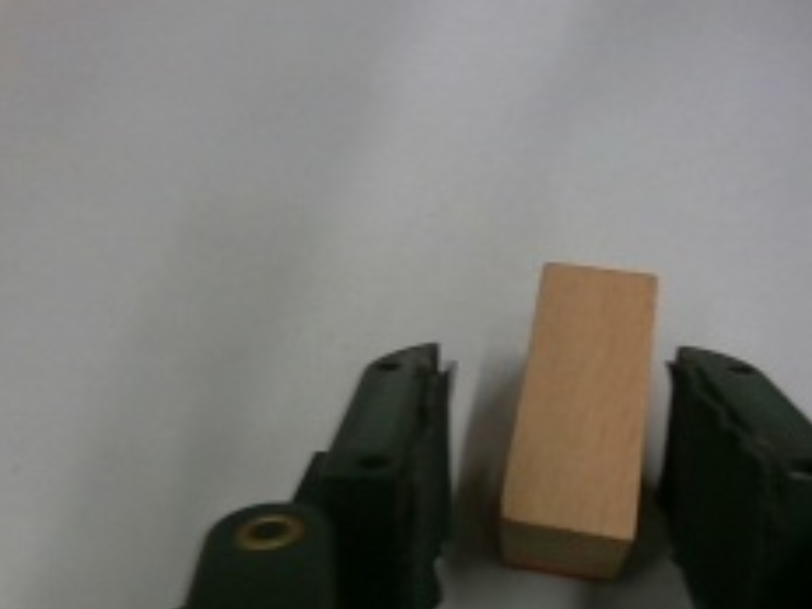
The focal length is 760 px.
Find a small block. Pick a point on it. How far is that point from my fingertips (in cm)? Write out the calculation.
Where the fingertips would meet: at (551, 436), depth ≈ 11.4 cm
Small block: at (582, 418), depth ≈ 8.9 cm
Ahead = object depth - fingertip depth = 8.9 - 11.4 = -2.5 cm
Right of the fingertips ≈ 0.2 cm
Down from the fingertips ≈ -0.4 cm
Total distance = √(ahead² + right² + down²) = √((-2.5)² + 0.2² + (-0.4)²) = 2.5 cm
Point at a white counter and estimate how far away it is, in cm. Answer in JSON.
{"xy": [96, 229], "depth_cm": 13.5}
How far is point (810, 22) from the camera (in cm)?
15.4
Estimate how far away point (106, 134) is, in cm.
14.5
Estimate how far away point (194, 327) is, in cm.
12.5
